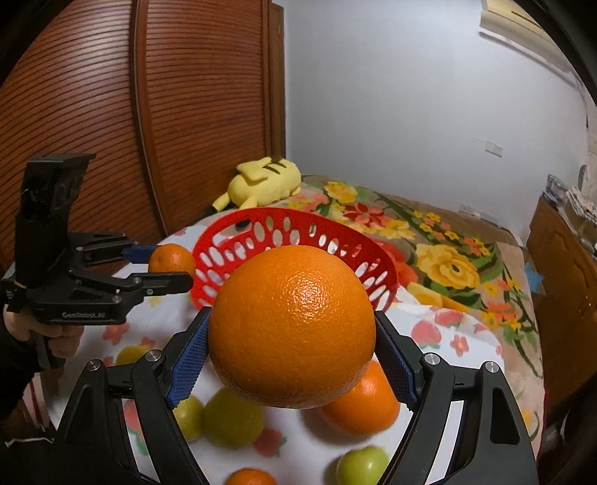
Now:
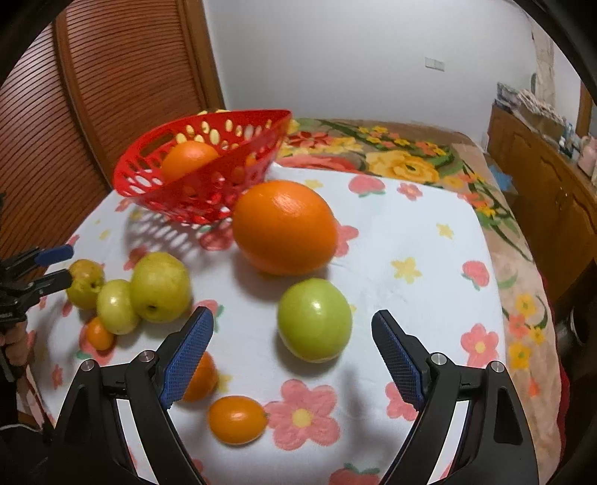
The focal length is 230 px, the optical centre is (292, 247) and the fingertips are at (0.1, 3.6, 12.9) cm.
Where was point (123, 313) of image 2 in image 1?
[192, 423]
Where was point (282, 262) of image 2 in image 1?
[345, 425]
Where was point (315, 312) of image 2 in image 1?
[370, 471]
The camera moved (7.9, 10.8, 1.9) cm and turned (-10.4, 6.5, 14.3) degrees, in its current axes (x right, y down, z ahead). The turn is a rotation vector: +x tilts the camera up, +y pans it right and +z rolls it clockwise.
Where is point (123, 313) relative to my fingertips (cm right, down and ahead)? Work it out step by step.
In image 1: (192, 423)
Lens distortion: too large to triangulate
Depth ≈ 15.3 cm
Right of the camera ≈ -14.6 cm
Down from the camera ≈ 5.7 cm
Offset = (right, down, depth) − fingertips = (-14.6, 5.7, 15.3) − (0.1, 3.6, 12.9) = (-14.7, 2.1, 2.4) cm
If I closed now, would that point be between the fingertips? no
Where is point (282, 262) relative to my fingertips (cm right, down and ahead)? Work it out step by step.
In image 1: (345, 425)
Lens distortion: too large to triangulate
Depth ≈ 16.7 cm
Right of the camera = (x − centre x) × depth ÷ focal length = (282 − 292) × 16.7 ÷ 230 = -0.7 cm
Down from the camera = (y − centre y) × depth ÷ focal length = (262 − 247) × 16.7 ÷ 230 = 1.1 cm
Offset = (right, down, depth) − fingertips = (-0.7, 1.1, 16.7) − (0.1, 3.6, 12.9) = (-0.8, -2.5, 3.8) cm
If I closed now, would that point be between the fingertips? no
